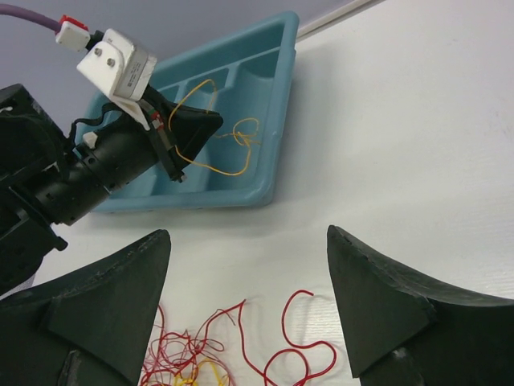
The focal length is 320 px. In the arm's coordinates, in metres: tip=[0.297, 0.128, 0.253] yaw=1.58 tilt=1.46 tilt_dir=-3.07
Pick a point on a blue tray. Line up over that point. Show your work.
Blue tray: pixel (249, 63)
Where the gripper would land: (379, 318)
Offset right in the picture: about -0.106 m
Offset up in the picture: about 0.397 m
Picture right, in the arm's axes = (cos(yaw), sin(yaw)) = (cos(1.58), sin(1.58)) = (-0.009, 1.000)
Picture up, in the arm's axes = (-sin(yaw), cos(yaw)) = (-1.000, -0.009)
Move = offset right * picture right + offset up * picture up = -0.106 * (-0.009, 1.000) + 0.397 * (-1.000, -0.009) = (-0.396, -0.110) m
Target = tip + move = (0.297, 0.128) + (-0.396, -0.110) = (-0.099, 0.018) m
Distance to move = sqrt((-0.396)^2 + (-0.110)^2) = 0.411 m
Lined up already (within 0.02 m)? 0.411 >= 0.02, so no
